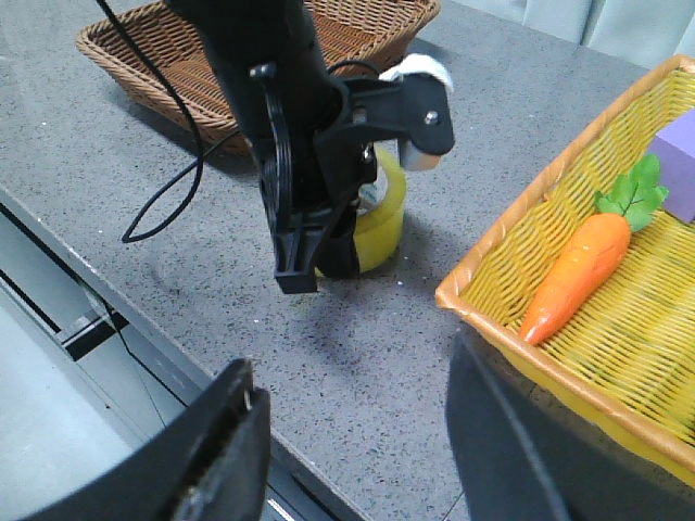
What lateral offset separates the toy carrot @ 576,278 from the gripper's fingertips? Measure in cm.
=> right 15.7
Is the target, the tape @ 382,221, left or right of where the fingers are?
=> right
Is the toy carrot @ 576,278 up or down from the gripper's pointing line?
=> down
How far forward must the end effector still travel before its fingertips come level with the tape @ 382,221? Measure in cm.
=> 27.4
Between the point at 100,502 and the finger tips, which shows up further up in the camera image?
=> the finger tips
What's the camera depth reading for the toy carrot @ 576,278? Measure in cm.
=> 37.5
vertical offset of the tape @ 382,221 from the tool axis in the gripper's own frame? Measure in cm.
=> down 4.8
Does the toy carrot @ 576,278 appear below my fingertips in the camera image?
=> no
